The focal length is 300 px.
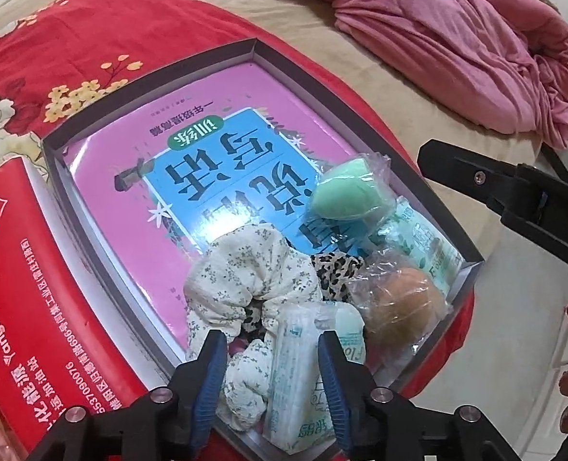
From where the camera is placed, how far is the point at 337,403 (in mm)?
82

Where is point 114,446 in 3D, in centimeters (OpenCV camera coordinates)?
(-4.8, 5.9, 5.7)

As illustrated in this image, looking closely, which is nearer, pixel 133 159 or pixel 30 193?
pixel 30 193

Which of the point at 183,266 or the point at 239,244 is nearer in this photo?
the point at 239,244

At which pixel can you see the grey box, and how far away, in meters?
[160, 79], 0.225 meters

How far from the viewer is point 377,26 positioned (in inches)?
12.31

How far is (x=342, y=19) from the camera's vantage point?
0.34 metres

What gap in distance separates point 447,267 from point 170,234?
200 millimetres

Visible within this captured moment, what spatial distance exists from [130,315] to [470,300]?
28.4cm

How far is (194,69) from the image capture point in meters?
0.24

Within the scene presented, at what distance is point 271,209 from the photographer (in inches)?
8.39

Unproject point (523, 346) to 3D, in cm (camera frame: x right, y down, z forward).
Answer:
(93.0, 41.0, 80.3)

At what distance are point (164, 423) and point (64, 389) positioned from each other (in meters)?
0.05

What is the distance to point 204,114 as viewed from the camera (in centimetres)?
23.7

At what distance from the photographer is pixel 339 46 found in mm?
343

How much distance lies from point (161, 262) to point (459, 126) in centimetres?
39.3

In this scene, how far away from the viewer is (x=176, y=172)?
0.21m

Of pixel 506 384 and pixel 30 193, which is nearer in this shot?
pixel 30 193
